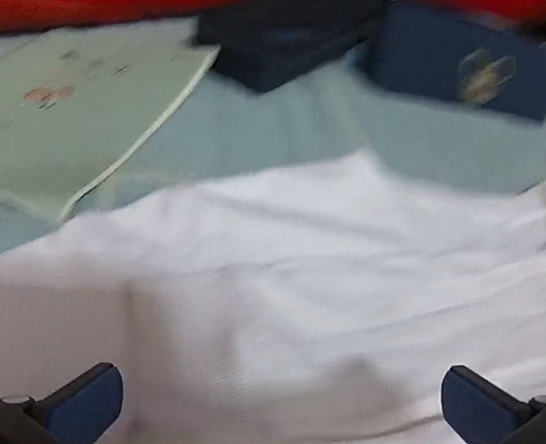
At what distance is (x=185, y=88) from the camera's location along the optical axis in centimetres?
32.9

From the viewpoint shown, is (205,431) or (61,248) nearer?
(205,431)

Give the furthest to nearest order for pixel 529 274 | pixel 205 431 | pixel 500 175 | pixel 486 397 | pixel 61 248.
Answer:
pixel 500 175, pixel 529 274, pixel 61 248, pixel 205 431, pixel 486 397

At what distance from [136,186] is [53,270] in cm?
7.0

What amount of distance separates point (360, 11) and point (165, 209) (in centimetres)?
26.1

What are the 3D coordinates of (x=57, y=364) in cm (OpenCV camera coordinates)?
(-8.7, 5.6, 17.9)

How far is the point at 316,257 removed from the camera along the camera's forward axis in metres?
0.232

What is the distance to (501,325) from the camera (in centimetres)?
22.3

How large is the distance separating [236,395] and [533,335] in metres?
0.153

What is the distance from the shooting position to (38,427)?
0.262 ft

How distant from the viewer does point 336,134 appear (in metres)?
0.330

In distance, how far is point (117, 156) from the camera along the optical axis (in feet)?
0.902

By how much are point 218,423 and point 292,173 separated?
0.146 meters

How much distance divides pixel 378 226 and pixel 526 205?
0.133 meters

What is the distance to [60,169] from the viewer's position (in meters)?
0.259

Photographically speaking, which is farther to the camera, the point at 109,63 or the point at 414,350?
the point at 109,63

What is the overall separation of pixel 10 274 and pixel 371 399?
0.548 ft

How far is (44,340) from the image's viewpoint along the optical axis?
7.29 inches

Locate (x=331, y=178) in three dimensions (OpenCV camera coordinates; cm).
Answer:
(3.2, -2.4, 27.1)

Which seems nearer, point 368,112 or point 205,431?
point 205,431

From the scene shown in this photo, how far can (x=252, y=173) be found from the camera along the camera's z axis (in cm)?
28.6

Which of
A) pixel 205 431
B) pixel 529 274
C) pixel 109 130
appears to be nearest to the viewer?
pixel 205 431

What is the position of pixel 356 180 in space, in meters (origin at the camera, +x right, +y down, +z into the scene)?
(0.046, -0.023, 0.275)
